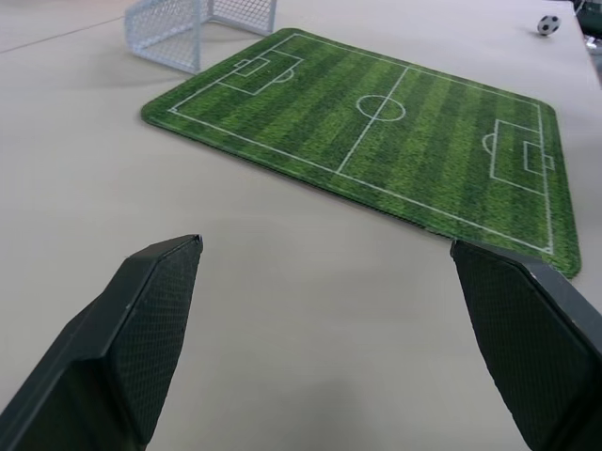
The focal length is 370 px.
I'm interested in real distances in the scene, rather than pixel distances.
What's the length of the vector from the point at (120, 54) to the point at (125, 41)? 2.3 cm
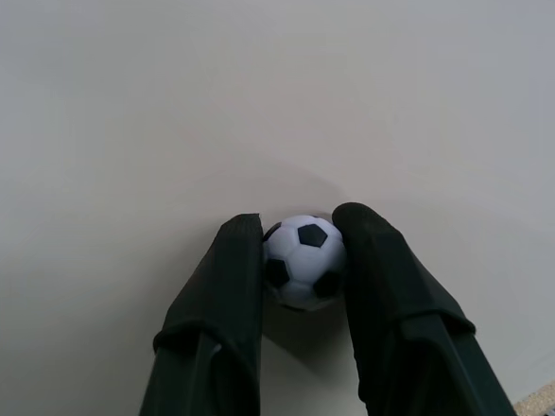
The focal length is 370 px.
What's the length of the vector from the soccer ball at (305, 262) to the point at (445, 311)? 2.8 cm
